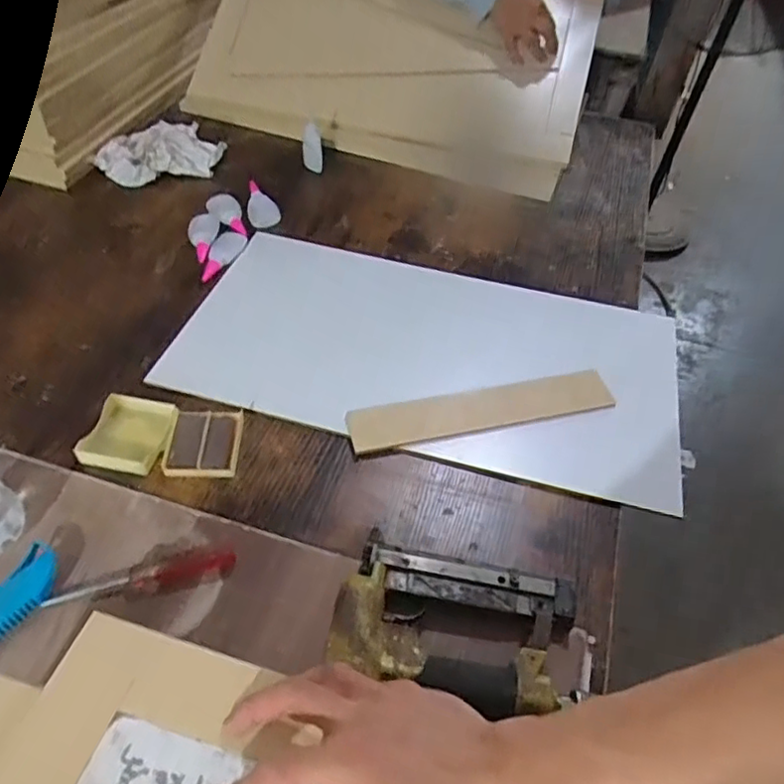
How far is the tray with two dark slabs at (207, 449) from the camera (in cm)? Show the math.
Edges: (166, 445), (240, 445)
Real size: about 7.3 cm
Apparent size = 240 - 166 = 74 px
Focal length: about 620 px
Depth = focal length * real size / apparent size = 620 * 7.3 / 74 = 61.2 cm
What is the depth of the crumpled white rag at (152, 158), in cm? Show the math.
Edges: (92, 162), (226, 144)
Real size: about 20.0 cm
Apparent size = sqrt((226 - 92)^2 + (162 - 144)^2) = 135 px
Depth = focal length * real size / apparent size = 620 * 20.0 / 135 = 91.9 cm
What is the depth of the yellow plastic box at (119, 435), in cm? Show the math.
Edges: (74, 455), (178, 410)
Real size: about 11.0 cm
Apparent size = sqrt((178 - 74)^2 + (455 - 410)^2) = 113 px
Depth = focal length * real size / apparent size = 620 * 11.0 / 113 = 60.4 cm
